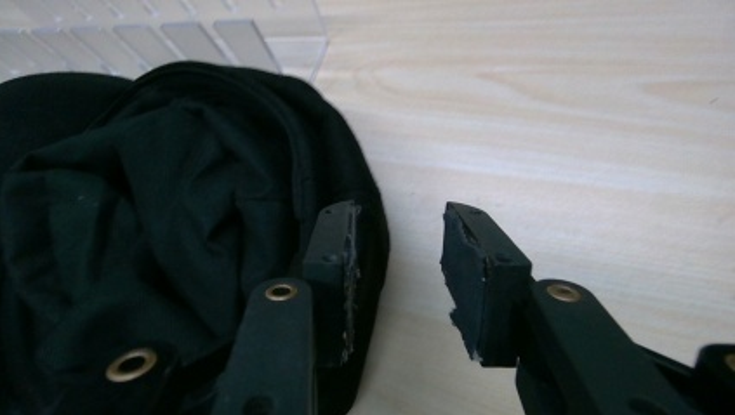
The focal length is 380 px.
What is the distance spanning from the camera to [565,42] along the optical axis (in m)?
0.233

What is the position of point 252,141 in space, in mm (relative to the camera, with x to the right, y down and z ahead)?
(-53, -30, 173)

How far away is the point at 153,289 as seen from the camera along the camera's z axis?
0.160 m

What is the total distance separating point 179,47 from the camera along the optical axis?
23.8 centimetres

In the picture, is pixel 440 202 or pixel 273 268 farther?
pixel 440 202

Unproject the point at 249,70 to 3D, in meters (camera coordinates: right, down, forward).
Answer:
(-0.062, -0.072, 0.196)

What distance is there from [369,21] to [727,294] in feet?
0.858

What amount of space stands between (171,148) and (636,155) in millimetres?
229

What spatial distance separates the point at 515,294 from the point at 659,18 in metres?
0.247

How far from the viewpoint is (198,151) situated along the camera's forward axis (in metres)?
0.176

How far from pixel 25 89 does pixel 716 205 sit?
13.64 inches

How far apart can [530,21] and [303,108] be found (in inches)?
6.74

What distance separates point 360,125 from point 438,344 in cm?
13.8

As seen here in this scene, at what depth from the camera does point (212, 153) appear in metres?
0.175

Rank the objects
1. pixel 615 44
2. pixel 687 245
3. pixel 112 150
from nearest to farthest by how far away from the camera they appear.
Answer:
pixel 687 245 → pixel 112 150 → pixel 615 44

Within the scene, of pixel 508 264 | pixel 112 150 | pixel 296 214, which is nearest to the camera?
pixel 508 264

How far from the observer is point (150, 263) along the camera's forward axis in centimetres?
16.9

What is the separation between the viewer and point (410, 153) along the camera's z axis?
22.1 cm

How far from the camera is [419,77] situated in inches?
9.71

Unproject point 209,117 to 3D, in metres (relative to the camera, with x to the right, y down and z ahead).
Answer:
(-0.075, -0.043, 0.179)

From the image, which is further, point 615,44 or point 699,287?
point 615,44

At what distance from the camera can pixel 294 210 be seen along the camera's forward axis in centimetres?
14.7

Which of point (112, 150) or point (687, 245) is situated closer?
point (687, 245)
